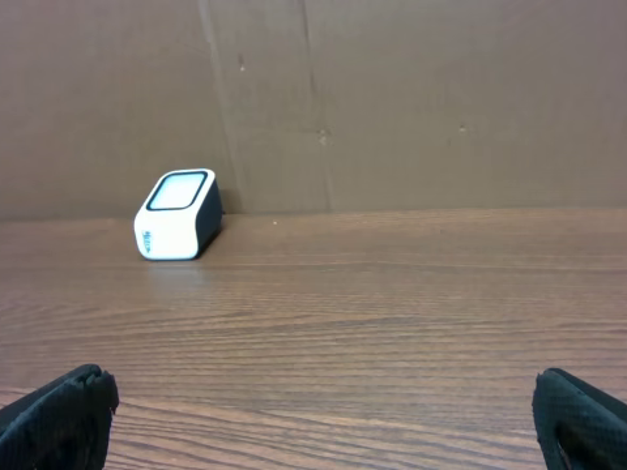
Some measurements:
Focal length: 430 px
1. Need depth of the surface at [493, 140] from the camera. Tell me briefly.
The camera is separated from the surface at [493, 140] by 0.551 meters.
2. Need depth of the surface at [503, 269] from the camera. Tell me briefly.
The camera is separated from the surface at [503, 269] by 0.448 meters.
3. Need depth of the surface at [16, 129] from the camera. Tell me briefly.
The camera is separated from the surface at [16, 129] by 0.753 meters.
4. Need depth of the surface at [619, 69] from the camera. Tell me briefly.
The camera is separated from the surface at [619, 69] by 0.479 meters.
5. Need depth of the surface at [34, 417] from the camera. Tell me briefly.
The camera is separated from the surface at [34, 417] by 0.073 meters.
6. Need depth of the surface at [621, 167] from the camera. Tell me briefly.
The camera is separated from the surface at [621, 167] by 0.525 meters.
